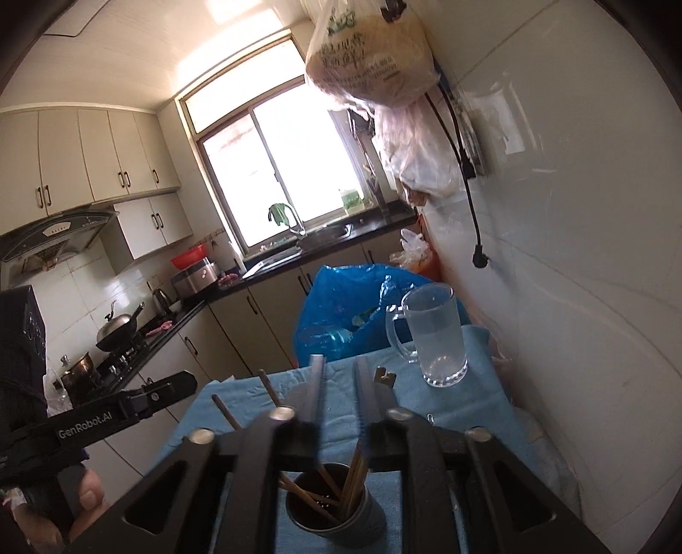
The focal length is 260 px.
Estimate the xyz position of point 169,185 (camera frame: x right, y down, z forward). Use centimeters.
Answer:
(-137.2, -90.0, 169.1)

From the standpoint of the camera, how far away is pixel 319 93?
1.347 ft

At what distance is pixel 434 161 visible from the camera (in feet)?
1.562

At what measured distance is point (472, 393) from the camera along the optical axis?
0.339m

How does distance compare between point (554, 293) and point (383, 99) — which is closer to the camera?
point (554, 293)

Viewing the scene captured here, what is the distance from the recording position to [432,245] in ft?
3.823

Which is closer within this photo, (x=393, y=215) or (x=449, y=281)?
(x=449, y=281)

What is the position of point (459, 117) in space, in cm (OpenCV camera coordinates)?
(21.7, -31.3, 34.4)

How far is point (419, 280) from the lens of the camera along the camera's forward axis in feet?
2.344

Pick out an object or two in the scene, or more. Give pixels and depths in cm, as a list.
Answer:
- chopsticks [350, 481]: 19.3 cm

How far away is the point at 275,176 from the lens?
6.156 feet

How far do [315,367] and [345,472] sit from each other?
17.8 centimetres

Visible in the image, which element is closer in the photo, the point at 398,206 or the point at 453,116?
the point at 453,116

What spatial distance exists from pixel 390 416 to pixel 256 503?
46 mm

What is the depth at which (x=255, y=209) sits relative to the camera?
79.61 inches

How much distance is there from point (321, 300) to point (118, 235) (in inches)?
61.14

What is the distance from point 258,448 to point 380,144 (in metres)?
0.600

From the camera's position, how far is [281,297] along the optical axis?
1555mm
